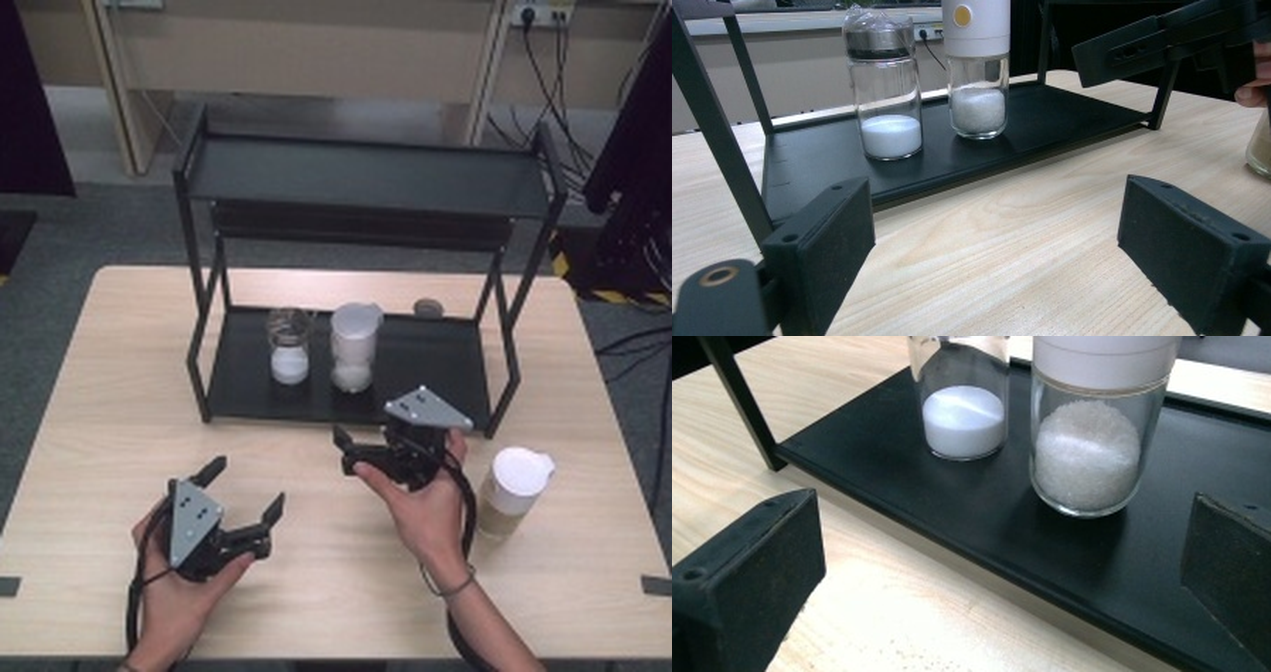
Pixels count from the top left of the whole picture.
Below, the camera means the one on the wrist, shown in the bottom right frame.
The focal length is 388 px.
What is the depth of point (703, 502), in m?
0.253
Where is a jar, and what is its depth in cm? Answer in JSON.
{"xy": [962, 377], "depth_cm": 21.2}
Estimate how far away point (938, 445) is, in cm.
25.2
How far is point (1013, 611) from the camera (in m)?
0.183
